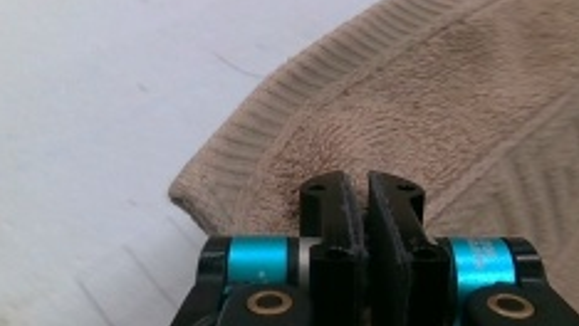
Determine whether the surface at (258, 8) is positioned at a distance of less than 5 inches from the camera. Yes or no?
no
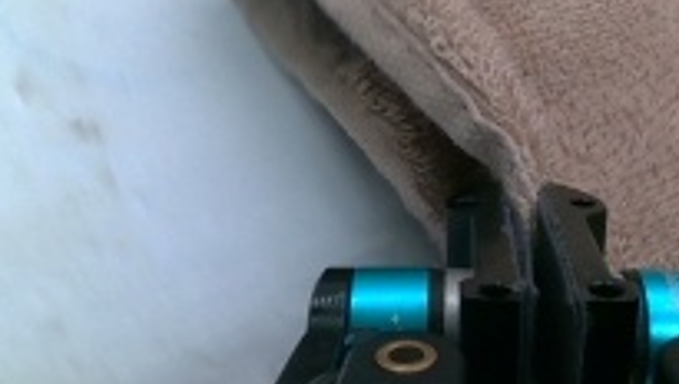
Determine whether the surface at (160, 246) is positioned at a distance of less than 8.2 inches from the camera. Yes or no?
yes
